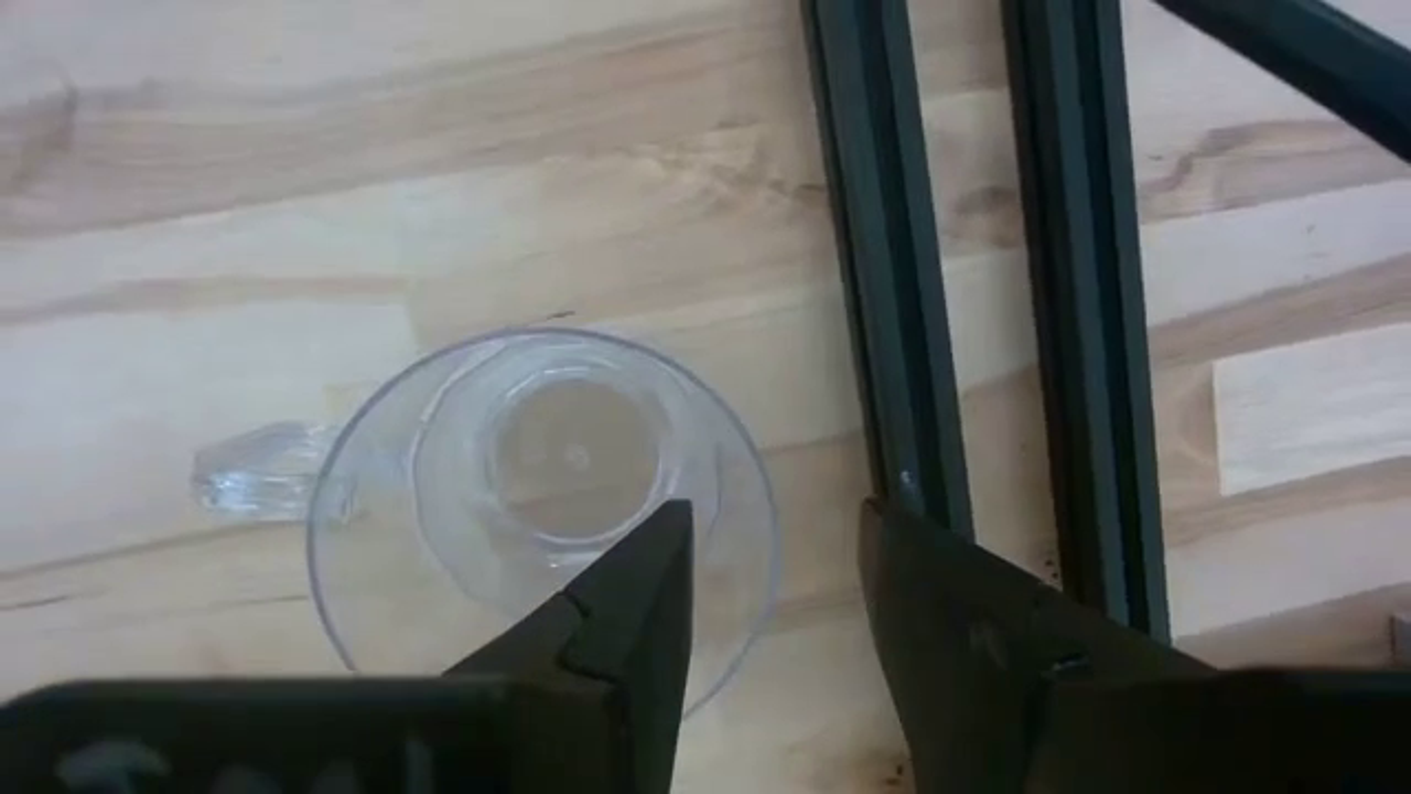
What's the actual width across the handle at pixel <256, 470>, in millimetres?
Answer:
30 millimetres or so.
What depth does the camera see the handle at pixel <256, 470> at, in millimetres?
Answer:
I'd estimate 185 millimetres.
